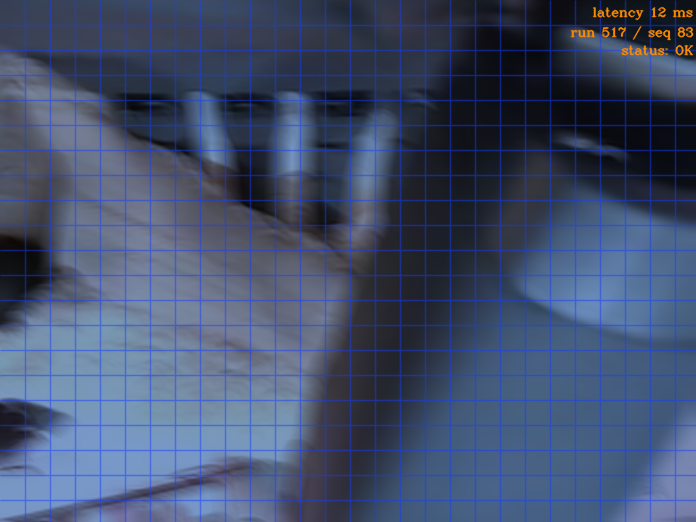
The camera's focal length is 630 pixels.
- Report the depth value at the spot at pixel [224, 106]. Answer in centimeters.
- ~10.8 centimetres
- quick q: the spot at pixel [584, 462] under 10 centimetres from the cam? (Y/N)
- Y
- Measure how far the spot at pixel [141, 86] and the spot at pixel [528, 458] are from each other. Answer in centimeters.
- ~6.6 centimetres
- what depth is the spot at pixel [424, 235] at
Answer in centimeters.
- ~6.1 centimetres
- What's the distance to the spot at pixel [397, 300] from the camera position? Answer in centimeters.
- ~6.4 centimetres
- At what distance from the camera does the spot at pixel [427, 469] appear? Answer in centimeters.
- ~6.7 centimetres
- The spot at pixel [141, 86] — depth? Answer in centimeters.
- ~8.3 centimetres
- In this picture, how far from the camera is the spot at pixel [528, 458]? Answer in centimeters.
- ~6.4 centimetres
